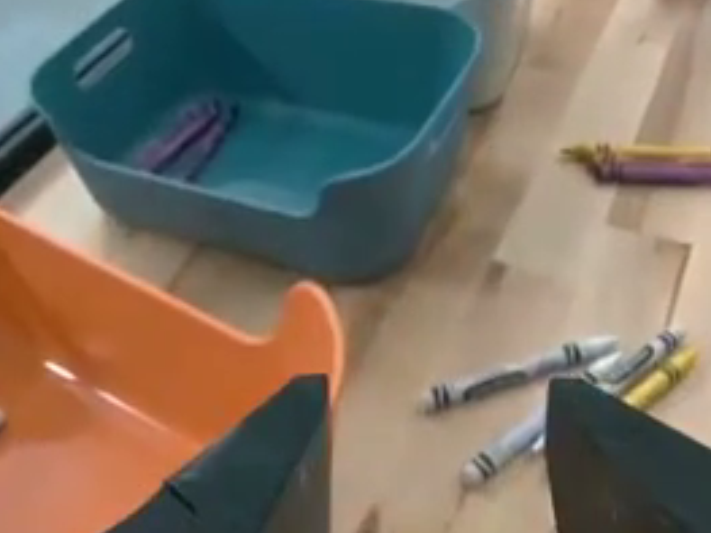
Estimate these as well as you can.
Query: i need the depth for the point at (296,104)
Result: I'd say 51.3 cm.
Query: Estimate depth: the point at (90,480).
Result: I'd estimate 35.1 cm.
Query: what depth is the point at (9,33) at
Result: I'd estimate 234.6 cm.
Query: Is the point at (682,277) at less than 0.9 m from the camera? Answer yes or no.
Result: Yes.
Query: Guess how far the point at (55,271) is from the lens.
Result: The camera is 35.6 cm from the point at (55,271).
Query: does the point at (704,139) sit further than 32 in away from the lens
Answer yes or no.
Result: No.
